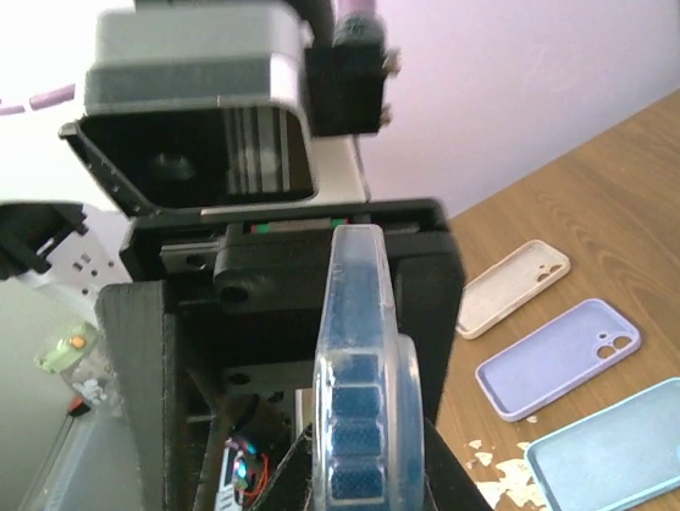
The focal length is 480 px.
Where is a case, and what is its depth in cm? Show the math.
Position in the image: (575, 346)
Edges: (490, 397), (623, 318)
Size in pixels = sqrt((623 - 490)**2 + (397 - 318)**2) = 155 px
True size ~ 15.1 cm
Depth = focal length * true size / size in pixels = 480 * 15.1 / 155 = 46.8 cm
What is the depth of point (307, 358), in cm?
16.7
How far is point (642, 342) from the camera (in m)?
0.441
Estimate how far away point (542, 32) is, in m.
0.667
